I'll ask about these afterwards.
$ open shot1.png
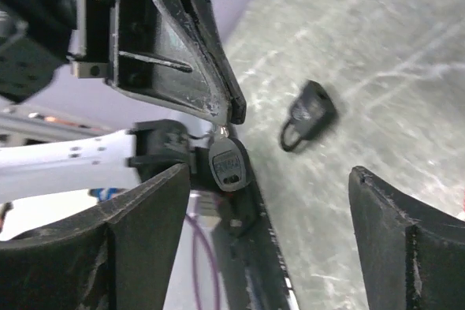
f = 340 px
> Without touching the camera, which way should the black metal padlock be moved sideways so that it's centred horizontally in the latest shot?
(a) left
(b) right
a
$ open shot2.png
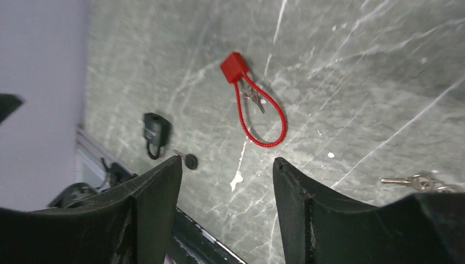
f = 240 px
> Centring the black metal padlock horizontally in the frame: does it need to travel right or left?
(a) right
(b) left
a
